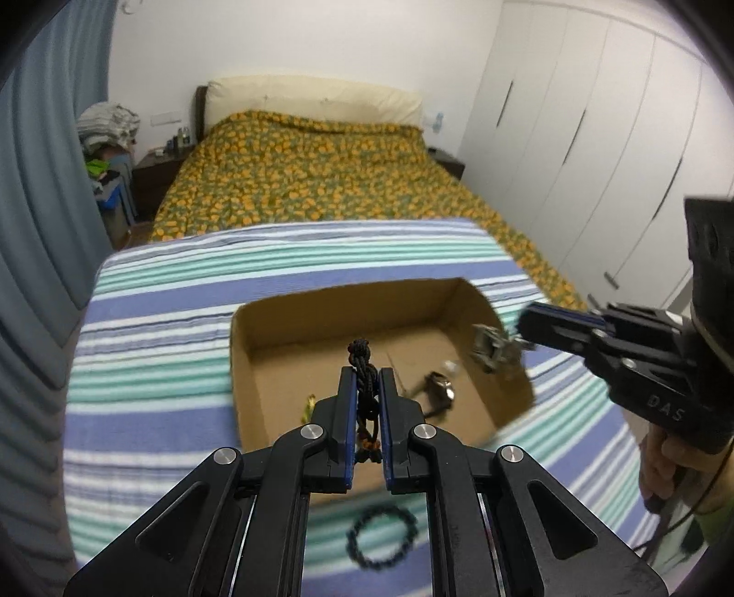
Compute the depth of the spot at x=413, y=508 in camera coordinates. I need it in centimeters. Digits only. 23.3
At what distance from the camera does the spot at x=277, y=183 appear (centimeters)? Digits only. 128.1
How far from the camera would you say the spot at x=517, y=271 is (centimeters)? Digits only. 56.9
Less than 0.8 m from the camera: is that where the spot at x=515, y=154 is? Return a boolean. false
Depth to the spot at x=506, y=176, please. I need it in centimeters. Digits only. 201.3
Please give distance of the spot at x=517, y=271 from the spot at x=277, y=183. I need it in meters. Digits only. 1.182
